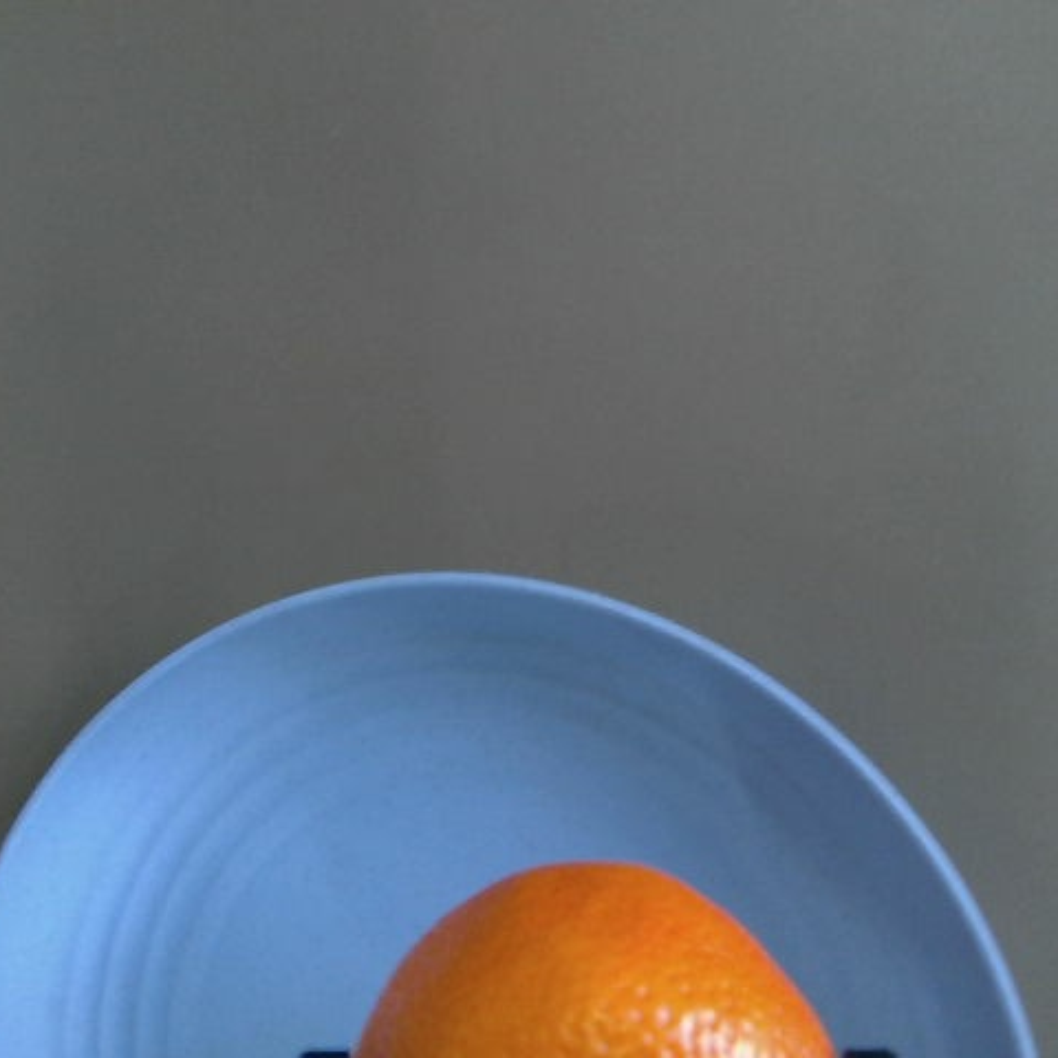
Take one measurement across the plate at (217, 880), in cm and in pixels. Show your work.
Actual size ≈ 18.8 cm
Opposite edges: (20, 815), (913, 815)
Size in the image = 913 - 20 = 893 px
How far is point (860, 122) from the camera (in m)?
0.23
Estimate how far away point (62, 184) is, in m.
0.27
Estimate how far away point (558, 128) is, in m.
0.24
